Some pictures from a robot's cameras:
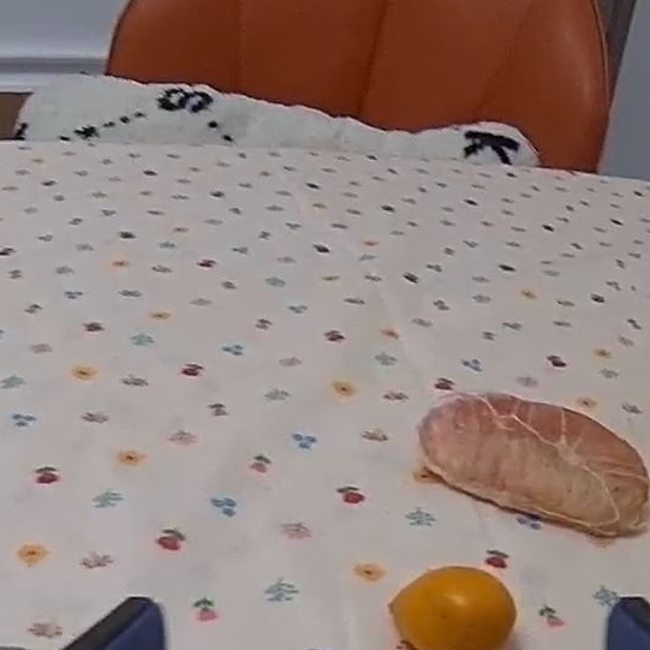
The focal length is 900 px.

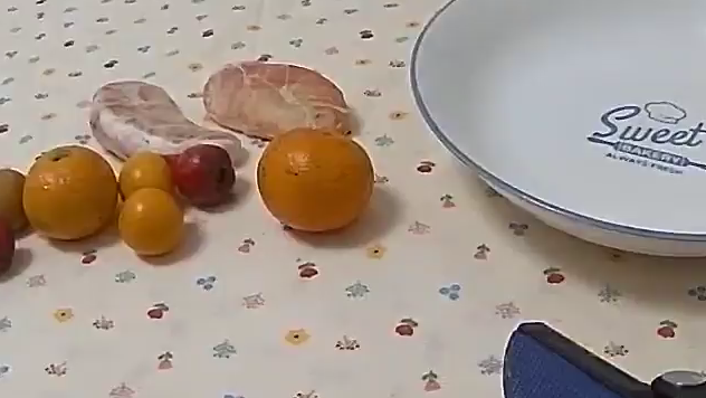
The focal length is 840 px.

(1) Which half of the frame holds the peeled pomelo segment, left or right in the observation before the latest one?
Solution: right
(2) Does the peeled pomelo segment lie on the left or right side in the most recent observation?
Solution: left
